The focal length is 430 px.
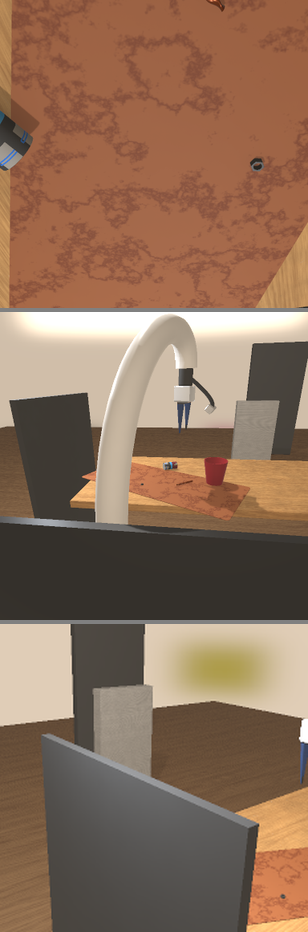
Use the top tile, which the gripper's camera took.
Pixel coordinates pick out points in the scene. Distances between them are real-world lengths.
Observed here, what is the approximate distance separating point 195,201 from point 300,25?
17.0cm

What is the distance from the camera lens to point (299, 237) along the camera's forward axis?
41.5 centimetres

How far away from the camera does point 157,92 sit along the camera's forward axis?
12.40 inches

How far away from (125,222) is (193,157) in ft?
0.313

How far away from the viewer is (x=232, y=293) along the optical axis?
1.527 ft

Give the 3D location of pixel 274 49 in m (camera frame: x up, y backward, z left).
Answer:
(0.071, -0.295, -0.082)

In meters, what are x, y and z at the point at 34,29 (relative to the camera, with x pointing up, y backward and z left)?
(0.082, -0.285, 0.079)

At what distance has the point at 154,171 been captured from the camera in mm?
361

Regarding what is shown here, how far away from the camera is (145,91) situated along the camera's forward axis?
31.4 cm

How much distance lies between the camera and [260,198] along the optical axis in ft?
1.248

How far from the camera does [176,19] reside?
28.2 cm

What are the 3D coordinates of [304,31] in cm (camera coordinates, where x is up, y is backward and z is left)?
(8.1, -28.7, -10.0)

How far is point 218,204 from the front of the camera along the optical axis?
38.5 centimetres

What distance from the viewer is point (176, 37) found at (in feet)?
0.949
